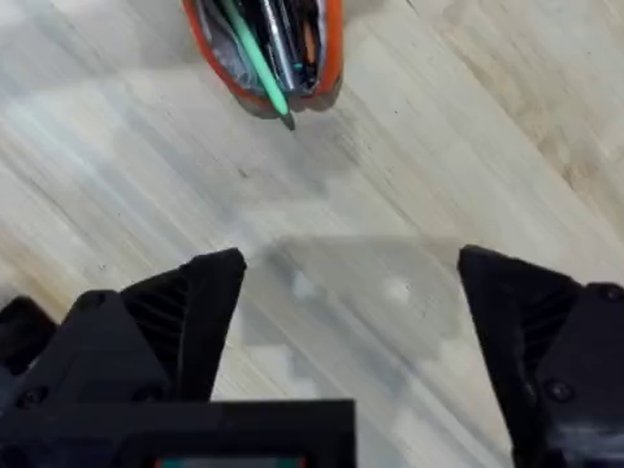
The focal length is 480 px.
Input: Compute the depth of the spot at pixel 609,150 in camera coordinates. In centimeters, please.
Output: 42.3 cm
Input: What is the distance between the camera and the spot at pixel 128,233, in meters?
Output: 0.412 m
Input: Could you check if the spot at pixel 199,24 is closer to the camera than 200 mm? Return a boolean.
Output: false
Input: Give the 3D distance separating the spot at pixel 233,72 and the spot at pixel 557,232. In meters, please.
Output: 0.316 m
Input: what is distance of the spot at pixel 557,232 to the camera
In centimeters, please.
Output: 42.5 cm
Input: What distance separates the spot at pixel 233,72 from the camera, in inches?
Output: 13.6 in
